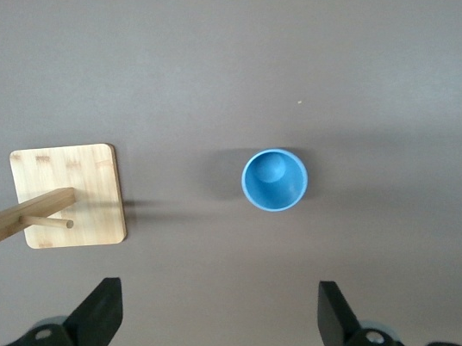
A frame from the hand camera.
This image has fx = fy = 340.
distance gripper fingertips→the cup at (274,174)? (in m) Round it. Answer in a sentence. The cup at (274,174) lies roughly 0.36 metres from the fingertips.
